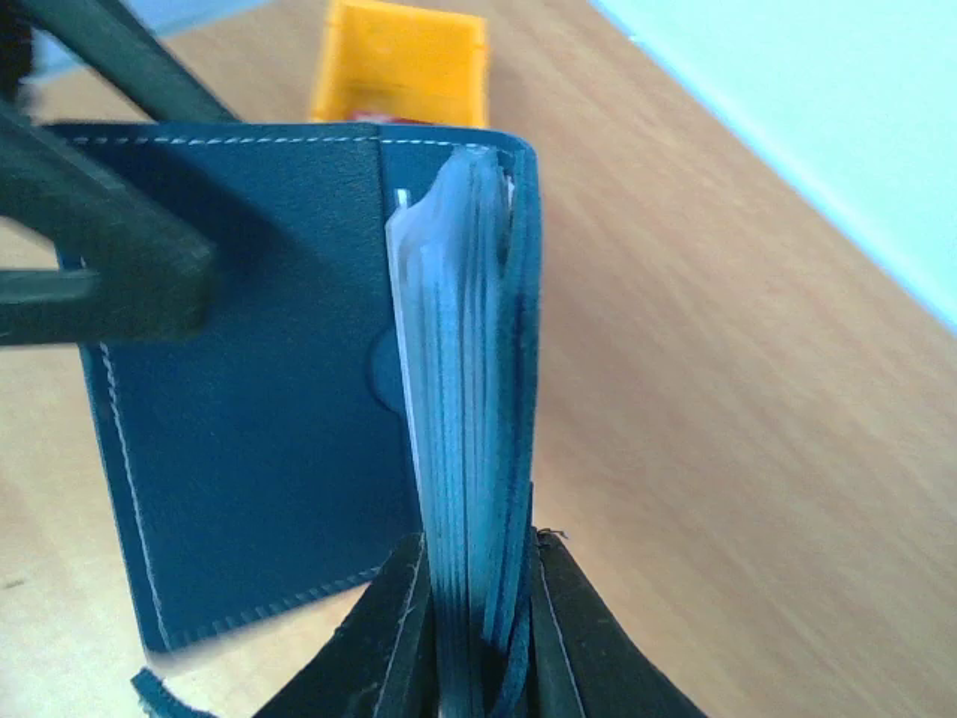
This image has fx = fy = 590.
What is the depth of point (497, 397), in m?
0.071
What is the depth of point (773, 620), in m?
0.386
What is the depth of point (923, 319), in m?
0.517
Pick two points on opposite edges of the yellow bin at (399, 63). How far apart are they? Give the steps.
Actual span ~ 11.9 cm
Opposite edges: (322, 60), (486, 66)
Span in pixels = sqrt((486 - 322)**2 + (66 - 60)**2) = 164 px
